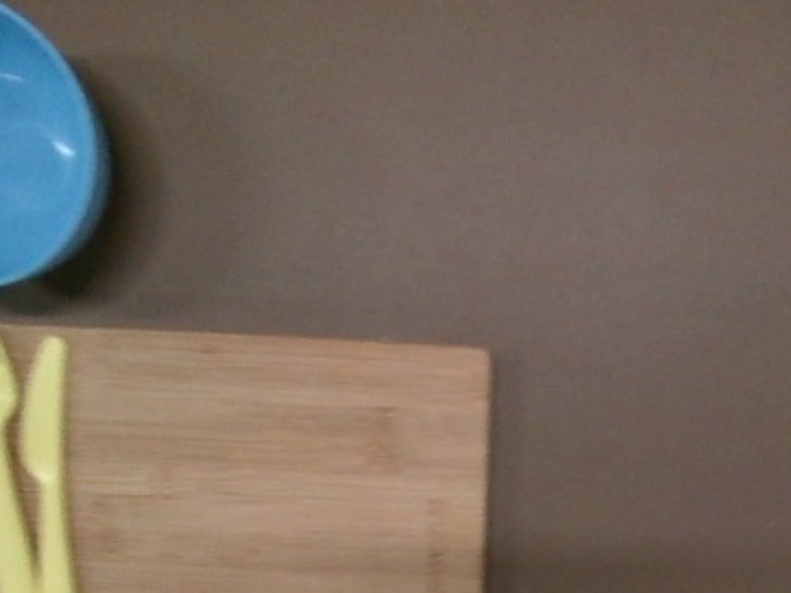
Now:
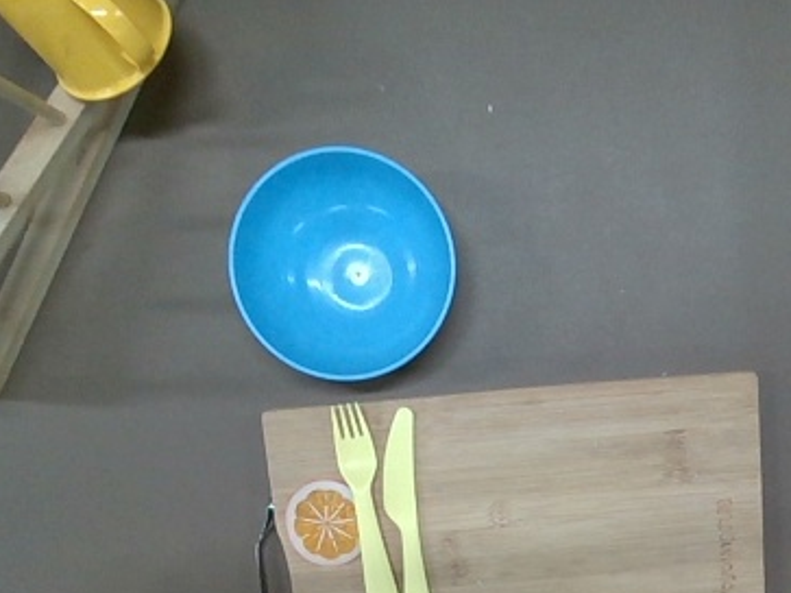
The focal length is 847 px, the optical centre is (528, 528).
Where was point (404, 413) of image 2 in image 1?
[54, 343]
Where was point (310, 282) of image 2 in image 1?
out of view
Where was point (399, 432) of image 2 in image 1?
[46, 366]
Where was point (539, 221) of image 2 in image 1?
[244, 131]
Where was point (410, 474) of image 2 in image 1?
[57, 419]
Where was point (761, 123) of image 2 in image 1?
[528, 44]
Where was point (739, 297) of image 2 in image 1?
[483, 256]
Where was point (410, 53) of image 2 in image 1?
out of view
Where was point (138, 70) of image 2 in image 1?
out of view
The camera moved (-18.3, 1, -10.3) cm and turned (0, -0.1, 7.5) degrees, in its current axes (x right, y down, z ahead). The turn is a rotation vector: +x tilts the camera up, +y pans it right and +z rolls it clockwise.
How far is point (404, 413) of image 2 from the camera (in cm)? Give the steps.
Same point in image 1: (54, 343)
Lens distortion: small
With the camera's turn undone = (54, 343) rotated by (0, 0.1, -7.5) degrees = (36, 406)
Parallax in x = 36 − 404 = -368 px
Pixels from centre = 36 − 528 = -492 px
Depth = (focal length × move right − pixels from centre × move ahead) / parallax = (847 × (-18.3) − (-492) × (-10.3)) / (-368) = (-15500.1 − 5067.6) / (-368) = -20567.7 / (-368) = 55.9 cm
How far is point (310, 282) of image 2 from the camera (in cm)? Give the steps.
Same point in image 1: out of view, so can't triangulate
Depth ≈ 53.3 cm
